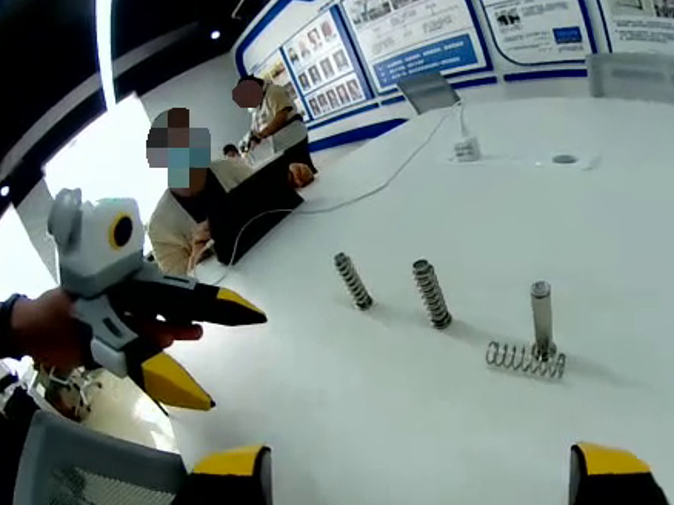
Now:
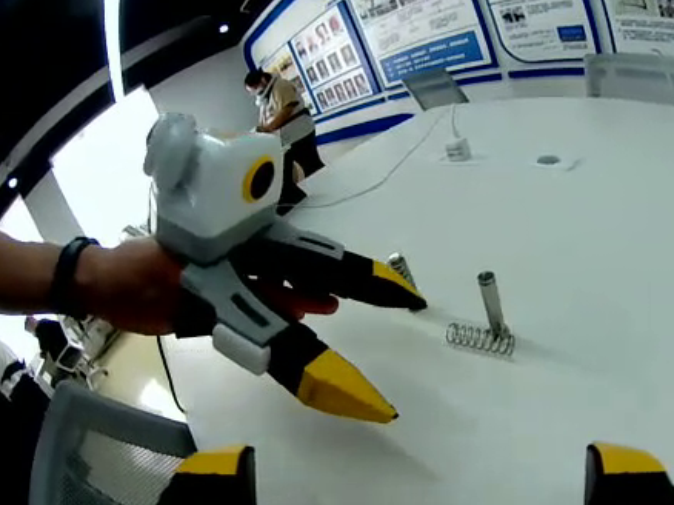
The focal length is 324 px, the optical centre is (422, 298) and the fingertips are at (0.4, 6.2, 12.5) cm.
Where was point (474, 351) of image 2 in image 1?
[517, 373]
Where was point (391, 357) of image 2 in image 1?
[421, 382]
